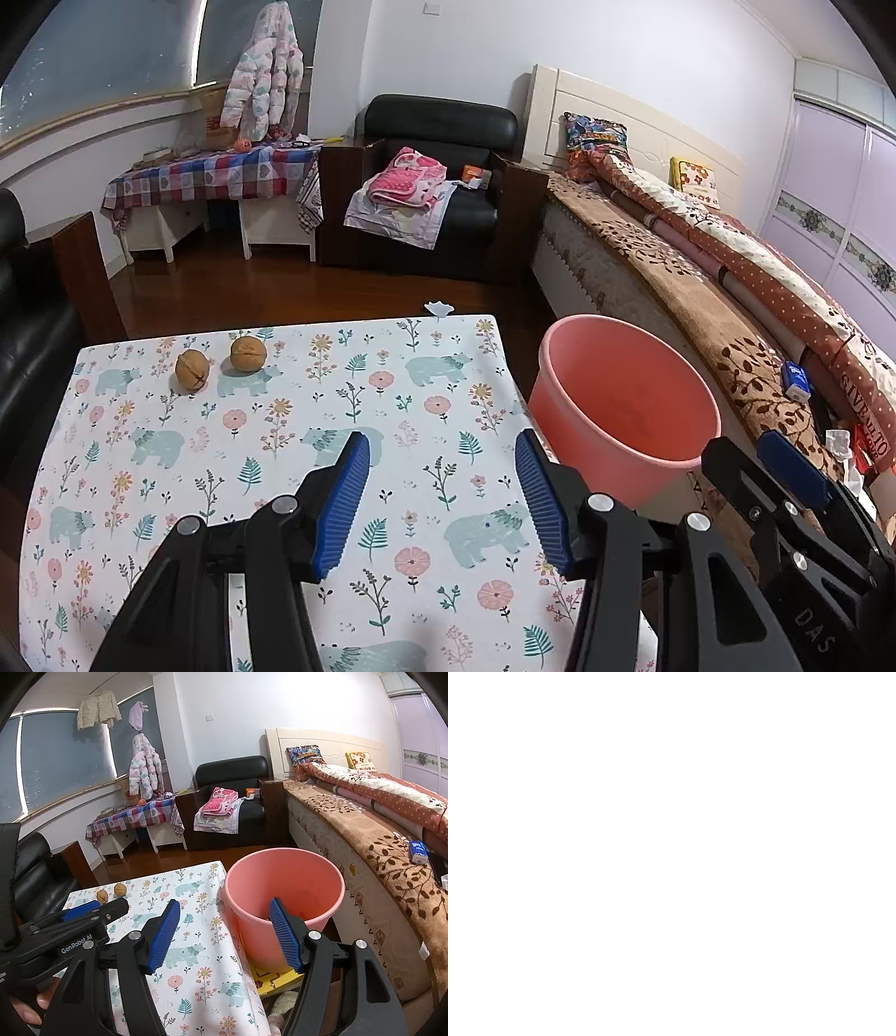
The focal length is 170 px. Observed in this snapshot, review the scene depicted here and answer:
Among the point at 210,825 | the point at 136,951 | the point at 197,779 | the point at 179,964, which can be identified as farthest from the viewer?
the point at 197,779

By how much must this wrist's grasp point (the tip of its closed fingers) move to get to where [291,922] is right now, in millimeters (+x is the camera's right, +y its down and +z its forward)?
(36, 0, -43)

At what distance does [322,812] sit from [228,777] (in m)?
1.26

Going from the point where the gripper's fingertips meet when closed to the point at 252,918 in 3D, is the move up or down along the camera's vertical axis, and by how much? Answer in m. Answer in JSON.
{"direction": "down", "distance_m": 0.048}

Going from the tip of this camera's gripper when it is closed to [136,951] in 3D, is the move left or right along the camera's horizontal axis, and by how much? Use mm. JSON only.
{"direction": "left", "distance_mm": 43}

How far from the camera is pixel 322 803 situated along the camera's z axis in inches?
29.38

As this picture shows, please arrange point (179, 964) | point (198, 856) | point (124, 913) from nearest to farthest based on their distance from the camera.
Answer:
point (124, 913)
point (179, 964)
point (198, 856)

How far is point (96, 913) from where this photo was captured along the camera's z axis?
10.5 centimetres

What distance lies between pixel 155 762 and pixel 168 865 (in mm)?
1136

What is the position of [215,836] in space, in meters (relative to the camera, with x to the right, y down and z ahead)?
(-0.084, -0.176, 1.483)

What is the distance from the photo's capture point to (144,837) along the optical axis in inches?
83.34

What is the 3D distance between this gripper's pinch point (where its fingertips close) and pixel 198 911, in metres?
0.20

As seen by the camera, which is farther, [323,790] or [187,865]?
[187,865]

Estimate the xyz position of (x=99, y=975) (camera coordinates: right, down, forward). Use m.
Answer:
(-0.059, 0.056, 0.050)

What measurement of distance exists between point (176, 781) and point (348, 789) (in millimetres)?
1803

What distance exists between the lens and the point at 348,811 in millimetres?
592

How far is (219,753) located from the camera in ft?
5.79

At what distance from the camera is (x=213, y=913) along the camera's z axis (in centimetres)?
28.9

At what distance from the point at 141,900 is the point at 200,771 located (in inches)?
68.85

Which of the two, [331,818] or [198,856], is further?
[198,856]

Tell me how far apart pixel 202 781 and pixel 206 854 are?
0.85 metres

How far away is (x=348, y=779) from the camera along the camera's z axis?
713 mm

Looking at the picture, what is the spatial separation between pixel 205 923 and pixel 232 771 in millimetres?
1716

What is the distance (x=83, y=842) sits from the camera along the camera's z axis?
156.1 centimetres

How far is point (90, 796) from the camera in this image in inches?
63.10

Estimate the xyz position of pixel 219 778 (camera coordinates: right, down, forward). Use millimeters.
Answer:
(-65, -829, 1703)

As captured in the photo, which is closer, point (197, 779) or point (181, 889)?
point (181, 889)
